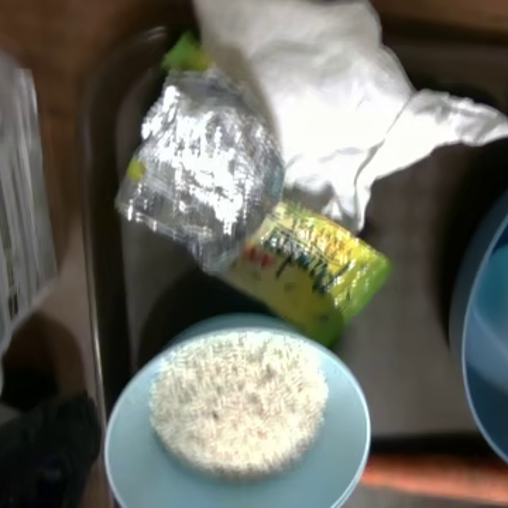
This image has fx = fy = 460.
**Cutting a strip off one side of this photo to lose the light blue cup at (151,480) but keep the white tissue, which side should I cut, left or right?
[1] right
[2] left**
2

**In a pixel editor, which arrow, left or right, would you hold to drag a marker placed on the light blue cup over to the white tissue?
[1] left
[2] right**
2

